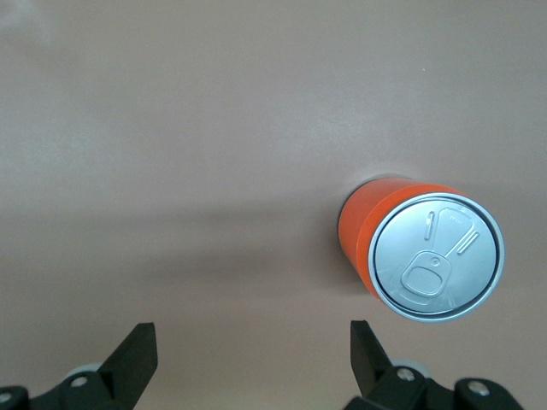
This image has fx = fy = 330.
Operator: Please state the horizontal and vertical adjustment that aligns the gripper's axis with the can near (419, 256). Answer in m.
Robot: The gripper should go 0.189 meters to the right and 0.030 meters down.
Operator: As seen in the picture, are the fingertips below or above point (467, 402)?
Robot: In the picture, the fingertips are above point (467, 402).
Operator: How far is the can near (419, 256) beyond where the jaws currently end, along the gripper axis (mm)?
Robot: About 237 millimeters, forward only.
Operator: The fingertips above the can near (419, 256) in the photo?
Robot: No.
